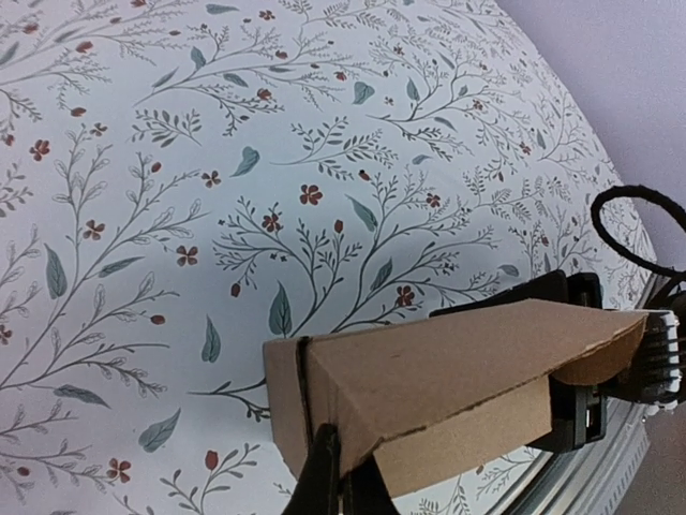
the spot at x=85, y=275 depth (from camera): 0.178 meters
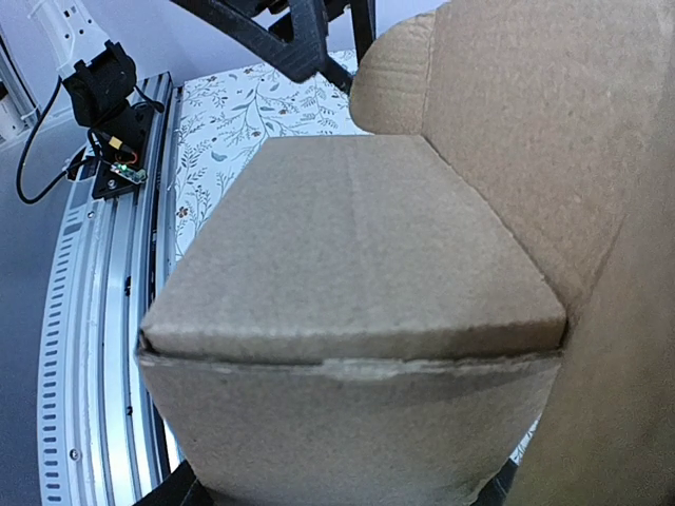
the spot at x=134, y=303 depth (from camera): 0.309 meters
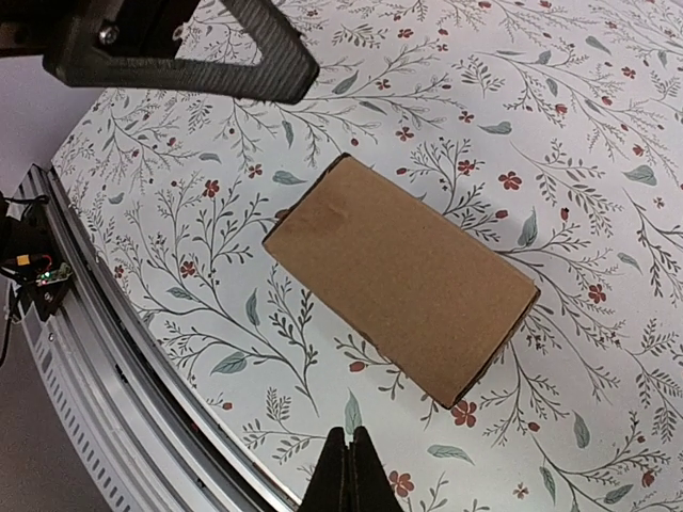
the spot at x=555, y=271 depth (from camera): 0.222 meters
